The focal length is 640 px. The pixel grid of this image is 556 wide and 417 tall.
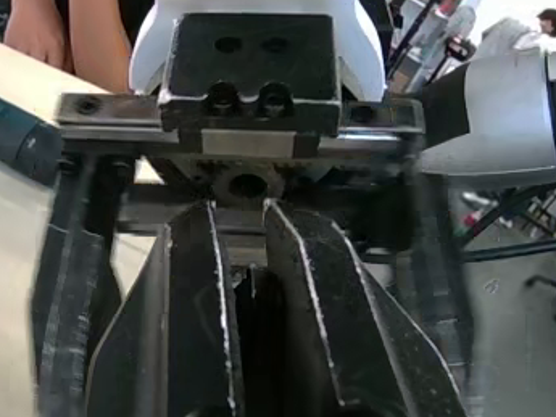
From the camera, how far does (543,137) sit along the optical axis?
0.965 ft

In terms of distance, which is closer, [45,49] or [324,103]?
[324,103]

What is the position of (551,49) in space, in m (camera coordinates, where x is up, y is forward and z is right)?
(0.075, 0.311, 0.127)

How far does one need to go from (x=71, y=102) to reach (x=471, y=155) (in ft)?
0.73

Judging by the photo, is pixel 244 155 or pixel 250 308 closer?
pixel 250 308

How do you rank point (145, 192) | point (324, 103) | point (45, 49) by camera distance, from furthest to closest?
point (45, 49) > point (145, 192) > point (324, 103)

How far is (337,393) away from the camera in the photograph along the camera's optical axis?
0.06m

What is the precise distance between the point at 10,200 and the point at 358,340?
0.36 m

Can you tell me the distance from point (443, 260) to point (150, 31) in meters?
0.08

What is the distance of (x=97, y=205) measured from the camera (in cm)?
13.3

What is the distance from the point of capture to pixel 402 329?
0.229 feet

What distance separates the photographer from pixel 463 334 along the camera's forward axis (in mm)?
119

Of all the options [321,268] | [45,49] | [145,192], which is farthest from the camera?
[45,49]

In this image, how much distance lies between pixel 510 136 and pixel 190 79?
0.22 meters

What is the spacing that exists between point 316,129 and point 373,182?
2.6 cm

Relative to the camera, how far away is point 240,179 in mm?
137

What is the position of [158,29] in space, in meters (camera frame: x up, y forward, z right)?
(0.040, 0.139, -0.027)

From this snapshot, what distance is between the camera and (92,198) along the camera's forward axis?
0.13 meters

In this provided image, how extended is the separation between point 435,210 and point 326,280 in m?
0.07

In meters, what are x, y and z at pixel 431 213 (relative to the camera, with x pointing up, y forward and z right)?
(-0.001, 0.136, 0.031)

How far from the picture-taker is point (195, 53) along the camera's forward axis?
12.2 centimetres

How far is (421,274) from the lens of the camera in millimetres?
127

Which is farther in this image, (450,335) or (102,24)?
(102,24)
